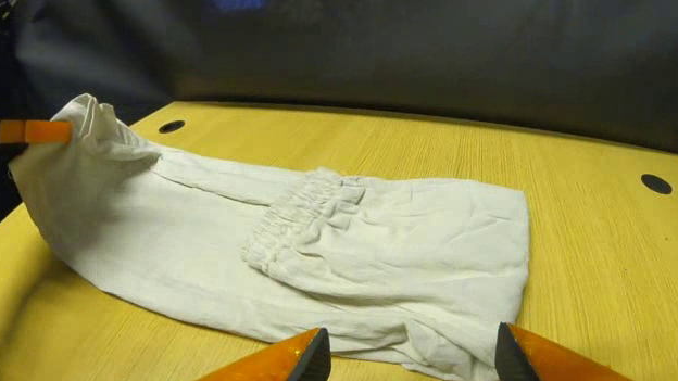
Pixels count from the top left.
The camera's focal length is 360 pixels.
[request] Along the viewing direction, how far away is the spot at pixel [452, 227]?
[reply] 295 millimetres.
[request] I'd like the distance from the camera to the spot at pixel [444, 254].
[reply] 264 millimetres.
[request] Distance of the waist at [294, 211] relative to the spot at pixel [452, 227]?
[reply] 144 millimetres.
